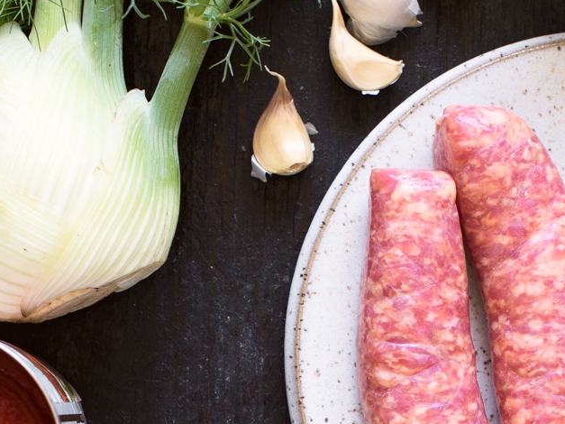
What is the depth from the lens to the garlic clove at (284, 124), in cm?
72.5
